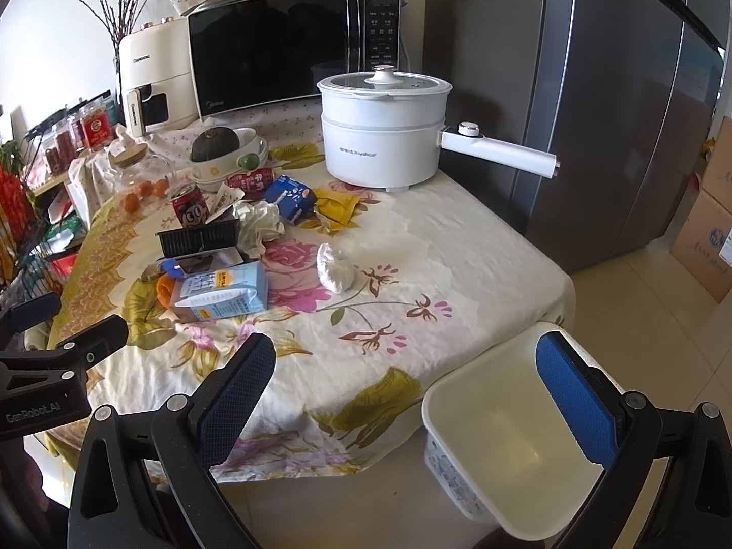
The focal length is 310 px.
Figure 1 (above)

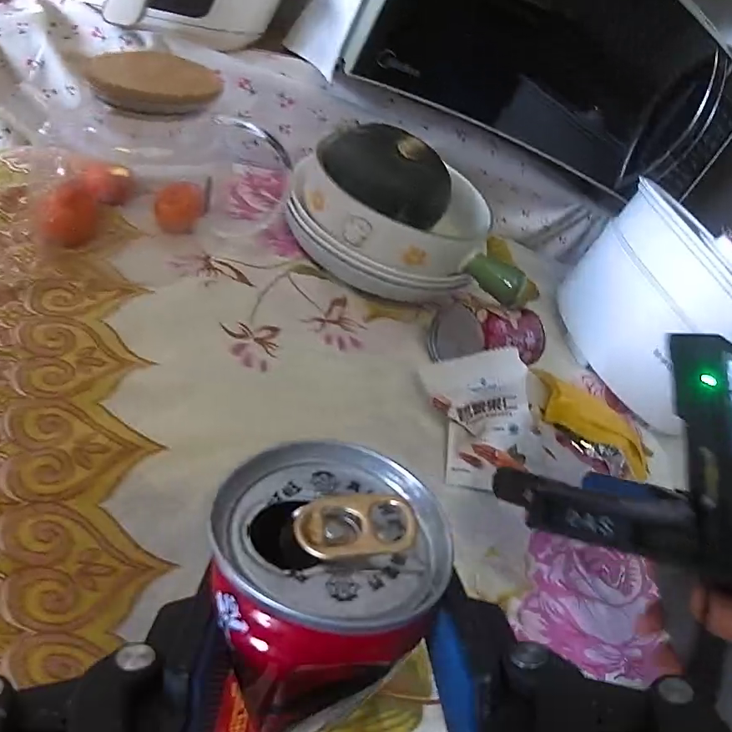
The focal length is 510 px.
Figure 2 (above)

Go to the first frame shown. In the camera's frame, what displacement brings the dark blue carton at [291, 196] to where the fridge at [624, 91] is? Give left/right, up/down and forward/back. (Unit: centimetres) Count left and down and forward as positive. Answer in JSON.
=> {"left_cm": -60.1, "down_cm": -22.6, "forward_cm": 0.1}
